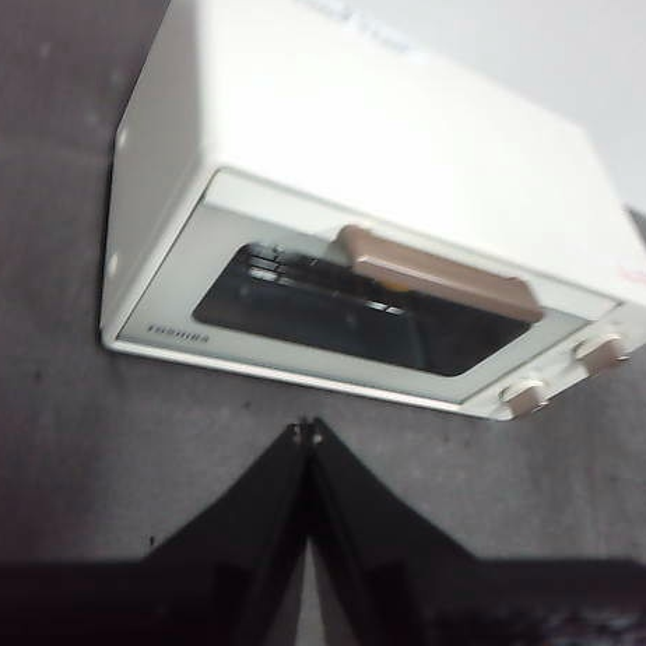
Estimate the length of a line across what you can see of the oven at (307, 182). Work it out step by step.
Real span ≈ 39.4 cm
Edges: (116, 148), (642, 242)
Span in pixels = sqrt((642 - 116)^2 + (242 - 148)^2) = 534 px
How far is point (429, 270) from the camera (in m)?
0.34
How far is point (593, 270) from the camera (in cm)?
40.9
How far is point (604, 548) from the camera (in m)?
0.58
